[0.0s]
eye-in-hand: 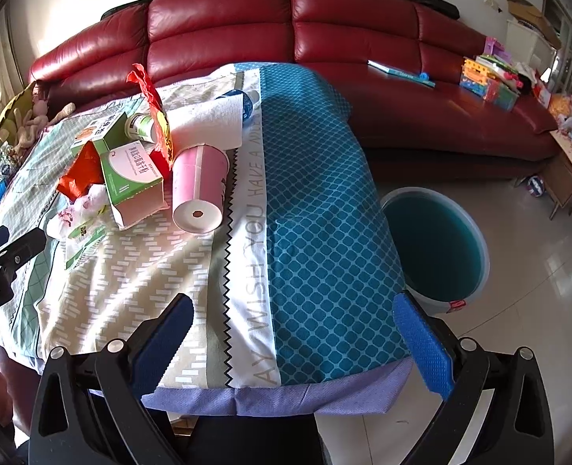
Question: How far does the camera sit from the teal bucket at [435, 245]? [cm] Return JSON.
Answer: {"value_cm": 44.6}

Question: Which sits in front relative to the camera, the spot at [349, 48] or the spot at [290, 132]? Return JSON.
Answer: {"value": "spot at [290, 132]"}

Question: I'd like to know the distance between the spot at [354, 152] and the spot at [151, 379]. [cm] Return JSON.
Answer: {"value_cm": 36.1}

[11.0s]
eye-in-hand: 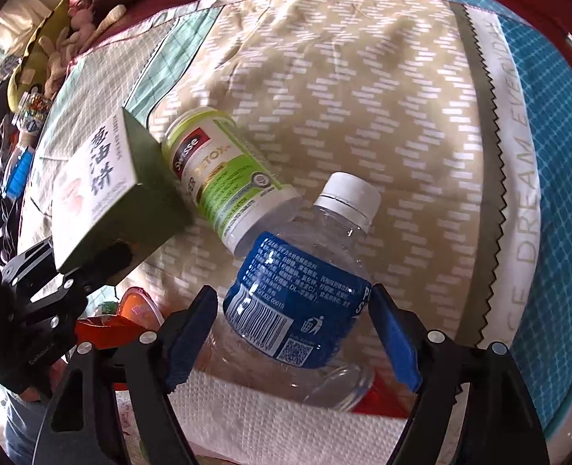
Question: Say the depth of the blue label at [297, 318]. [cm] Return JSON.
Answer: {"value_cm": 8.8}

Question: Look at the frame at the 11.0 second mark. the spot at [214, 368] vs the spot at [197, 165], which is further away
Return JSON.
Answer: {"value": "spot at [214, 368]"}

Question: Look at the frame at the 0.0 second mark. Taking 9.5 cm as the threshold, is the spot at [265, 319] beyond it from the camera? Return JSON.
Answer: {"value": true}

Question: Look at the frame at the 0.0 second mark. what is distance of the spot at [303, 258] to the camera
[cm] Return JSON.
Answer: {"value_cm": 23.7}

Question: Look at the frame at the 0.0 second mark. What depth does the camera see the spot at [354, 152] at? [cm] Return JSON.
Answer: {"value_cm": 34.2}

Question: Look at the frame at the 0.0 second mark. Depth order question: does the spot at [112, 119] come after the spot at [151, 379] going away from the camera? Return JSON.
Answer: {"value": true}

